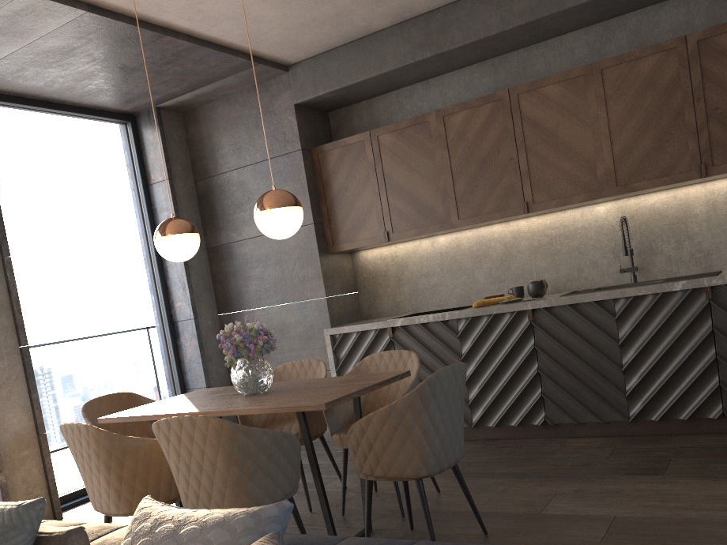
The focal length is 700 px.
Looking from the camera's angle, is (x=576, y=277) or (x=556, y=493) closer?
(x=556, y=493)

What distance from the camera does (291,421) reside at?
14.1ft

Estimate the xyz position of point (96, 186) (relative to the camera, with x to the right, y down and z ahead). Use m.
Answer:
(-2.15, -0.69, 5.76)

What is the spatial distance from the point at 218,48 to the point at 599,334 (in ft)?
10.7

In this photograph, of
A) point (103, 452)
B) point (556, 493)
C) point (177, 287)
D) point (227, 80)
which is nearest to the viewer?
point (103, 452)

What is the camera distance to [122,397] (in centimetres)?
425

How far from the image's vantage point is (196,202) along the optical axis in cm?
631

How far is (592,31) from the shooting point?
4.98 metres

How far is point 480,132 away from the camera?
5072mm

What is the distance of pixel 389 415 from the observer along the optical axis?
2816mm

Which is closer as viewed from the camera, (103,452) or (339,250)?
(103,452)

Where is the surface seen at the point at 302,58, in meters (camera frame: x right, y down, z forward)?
(-0.47, -1.65, 5.62)

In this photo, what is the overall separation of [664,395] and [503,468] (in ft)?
3.71

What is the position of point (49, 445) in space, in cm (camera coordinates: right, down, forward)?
(-228, 125, 499)

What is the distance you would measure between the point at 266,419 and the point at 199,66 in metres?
2.66

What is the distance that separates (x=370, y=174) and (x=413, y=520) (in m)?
2.92

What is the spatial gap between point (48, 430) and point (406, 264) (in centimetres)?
302

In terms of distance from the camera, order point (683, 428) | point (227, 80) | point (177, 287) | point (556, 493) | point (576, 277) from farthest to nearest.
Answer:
point (177, 287) > point (227, 80) > point (576, 277) > point (683, 428) > point (556, 493)

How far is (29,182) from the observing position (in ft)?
17.3

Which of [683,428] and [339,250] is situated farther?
[339,250]

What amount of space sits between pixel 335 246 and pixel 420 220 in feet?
2.62

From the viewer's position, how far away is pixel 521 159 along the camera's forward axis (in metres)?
4.92

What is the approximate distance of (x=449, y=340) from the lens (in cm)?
505
